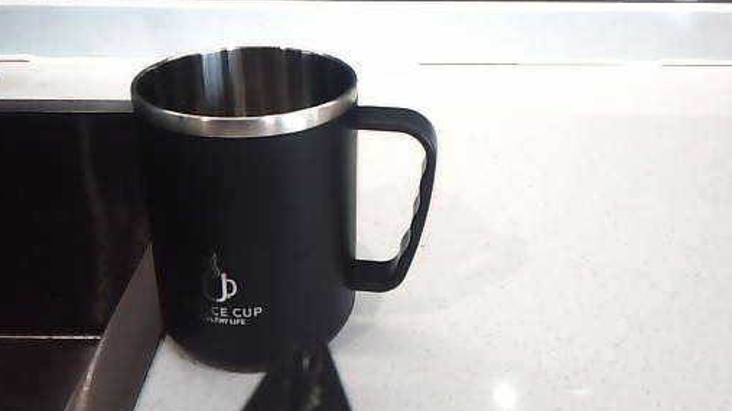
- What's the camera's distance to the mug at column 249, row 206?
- Roughly 22 cm.
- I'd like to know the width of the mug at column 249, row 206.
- Roughly 11 cm.
